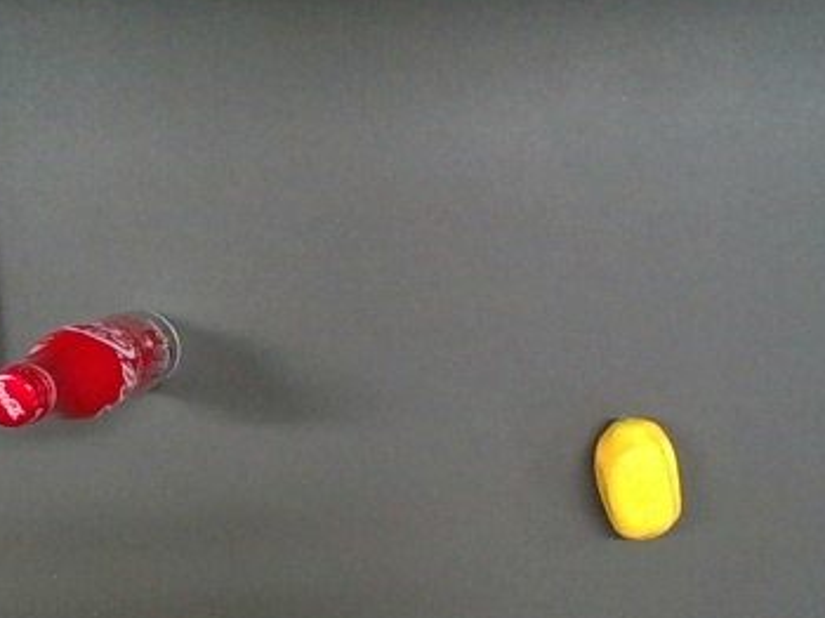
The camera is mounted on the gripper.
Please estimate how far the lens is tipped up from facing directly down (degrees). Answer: 5 deg
